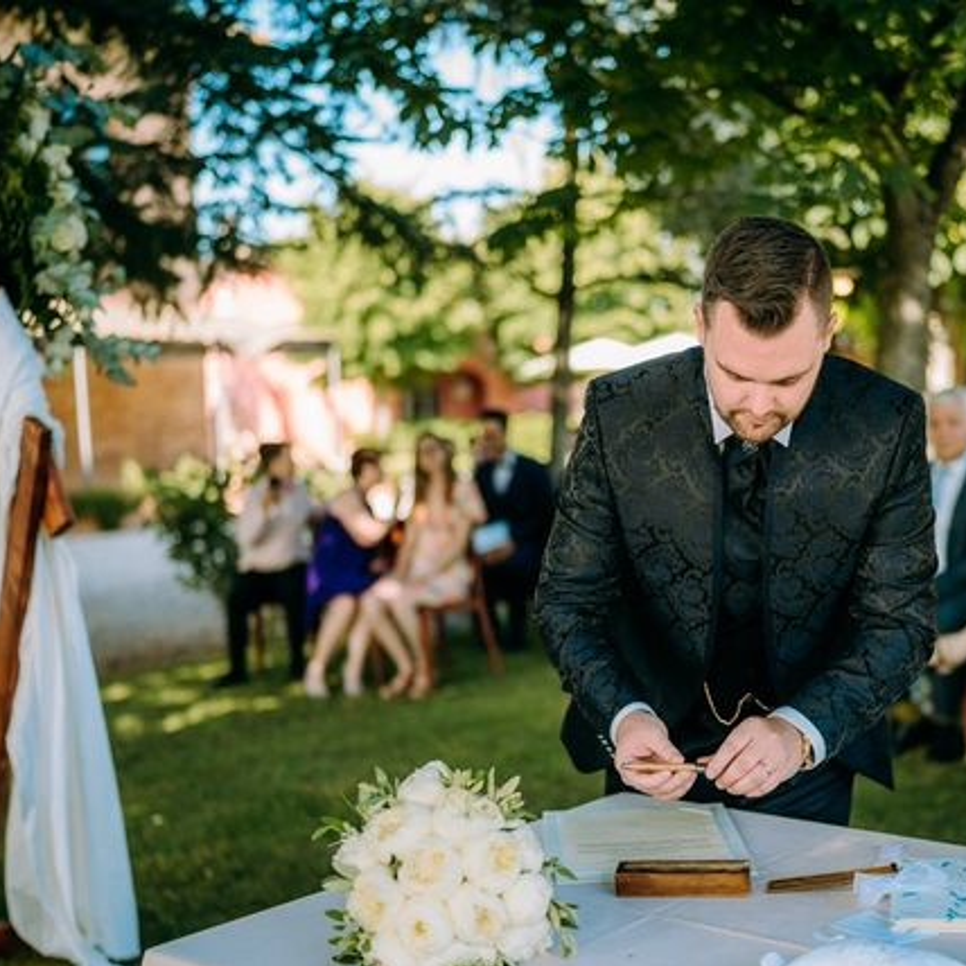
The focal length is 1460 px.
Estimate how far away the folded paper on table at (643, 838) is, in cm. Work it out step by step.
Endpoints: (542, 849), (734, 822)
Physical size ≈ 35.7 cm
Apparent size = sqrt((734 - 542)^2 + (849 - 822)^2) = 194 px
Distance from the camera = focal length * physical size / apparent size = 1460 * 35.7 / 194 = 268.7 cm
